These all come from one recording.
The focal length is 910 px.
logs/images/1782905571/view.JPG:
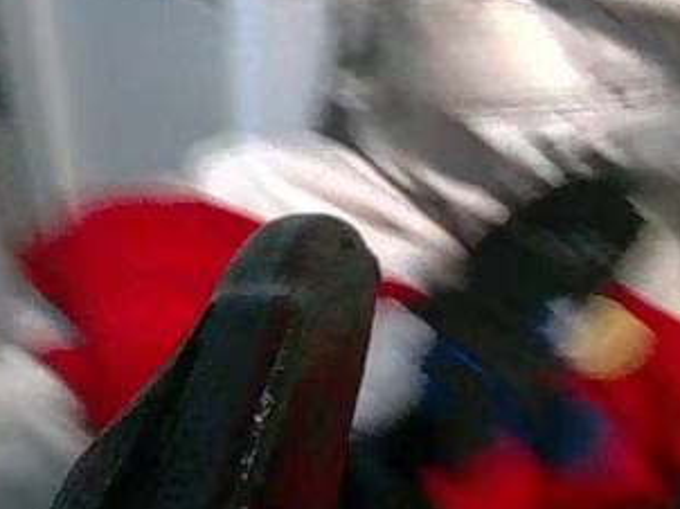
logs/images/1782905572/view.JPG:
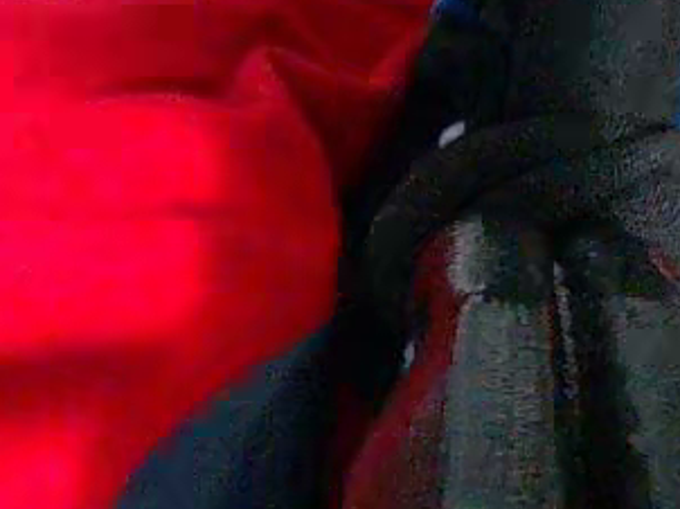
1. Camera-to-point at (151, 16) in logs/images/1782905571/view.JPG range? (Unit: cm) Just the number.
38.3
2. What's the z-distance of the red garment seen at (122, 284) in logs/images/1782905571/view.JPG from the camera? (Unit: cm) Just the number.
21.6
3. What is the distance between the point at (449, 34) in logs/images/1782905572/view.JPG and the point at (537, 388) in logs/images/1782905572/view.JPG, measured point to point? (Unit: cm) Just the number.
8.3
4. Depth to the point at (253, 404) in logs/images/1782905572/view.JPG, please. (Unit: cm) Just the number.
11.1
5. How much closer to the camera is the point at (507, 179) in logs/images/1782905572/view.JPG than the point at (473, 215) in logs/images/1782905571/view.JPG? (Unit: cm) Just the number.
22.0
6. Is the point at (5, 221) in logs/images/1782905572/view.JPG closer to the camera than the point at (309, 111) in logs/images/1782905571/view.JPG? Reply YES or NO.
YES.
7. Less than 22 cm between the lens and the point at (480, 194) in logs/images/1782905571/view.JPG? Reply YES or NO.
NO.
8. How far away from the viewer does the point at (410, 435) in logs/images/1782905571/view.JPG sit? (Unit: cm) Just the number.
20.8
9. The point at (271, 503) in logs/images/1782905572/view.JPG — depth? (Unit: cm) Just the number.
10.6
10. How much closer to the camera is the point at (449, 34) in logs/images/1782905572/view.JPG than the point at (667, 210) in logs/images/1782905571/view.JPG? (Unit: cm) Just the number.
14.0
